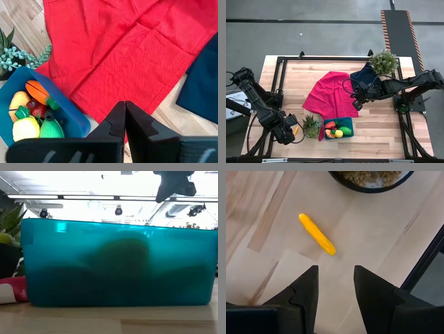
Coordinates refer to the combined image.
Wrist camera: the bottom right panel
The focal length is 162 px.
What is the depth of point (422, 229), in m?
0.23
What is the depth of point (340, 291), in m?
0.24
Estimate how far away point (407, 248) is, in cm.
23.9
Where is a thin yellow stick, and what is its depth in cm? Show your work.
Pixel: (317, 234)
Endpoints: (299, 213), (334, 255)
Apparent size = √((334 − 299)² + (255 − 213)²) = 55 px
Real size ≈ 6.9 cm
Distance from the camera = focal length × real size ÷ apparent size = 162 × 6.9 ÷ 55 = 20.3 cm
